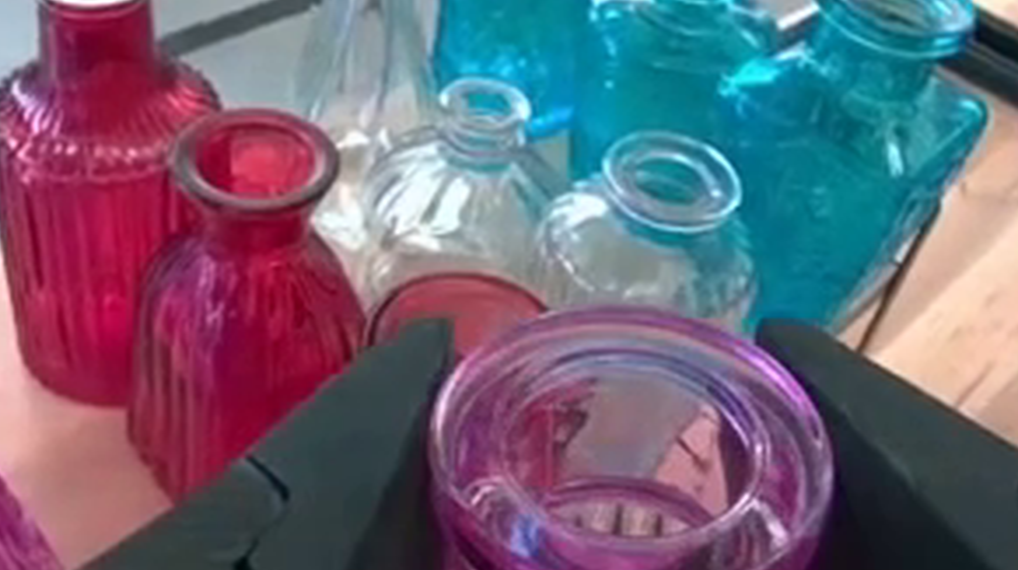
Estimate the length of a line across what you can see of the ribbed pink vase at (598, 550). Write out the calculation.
Actual span ≈ 2.6 cm
Edges: (446, 550), (809, 550)
Span in pixels = 809 - 446 = 363 px
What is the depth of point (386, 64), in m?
0.362
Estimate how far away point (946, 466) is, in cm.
7.4
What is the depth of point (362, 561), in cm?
6.3
